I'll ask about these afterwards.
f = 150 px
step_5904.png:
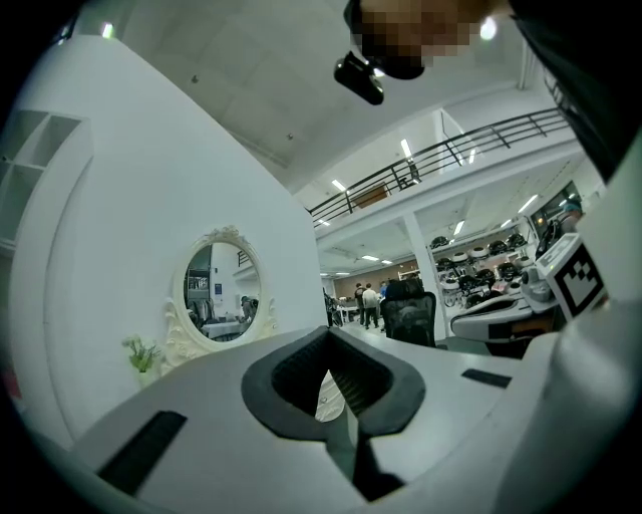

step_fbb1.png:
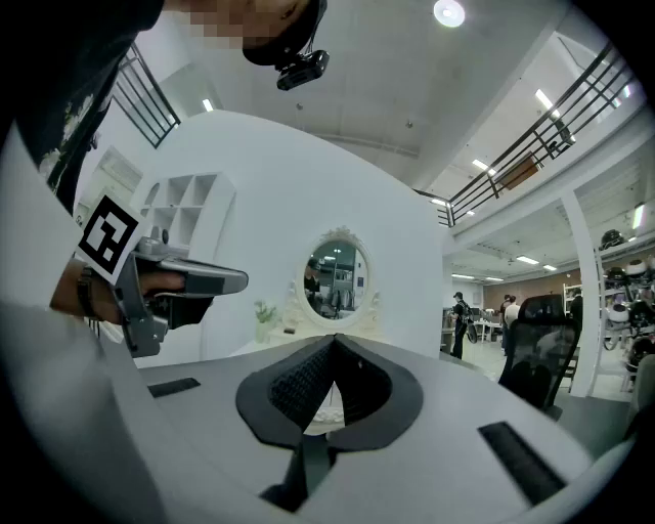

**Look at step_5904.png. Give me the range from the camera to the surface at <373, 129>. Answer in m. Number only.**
3.35

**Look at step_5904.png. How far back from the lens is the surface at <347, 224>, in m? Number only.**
3.29

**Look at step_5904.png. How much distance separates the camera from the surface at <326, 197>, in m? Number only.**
5.66

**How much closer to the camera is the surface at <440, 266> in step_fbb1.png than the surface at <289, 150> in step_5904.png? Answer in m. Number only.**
2.91

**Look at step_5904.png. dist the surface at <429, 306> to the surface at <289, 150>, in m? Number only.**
5.13

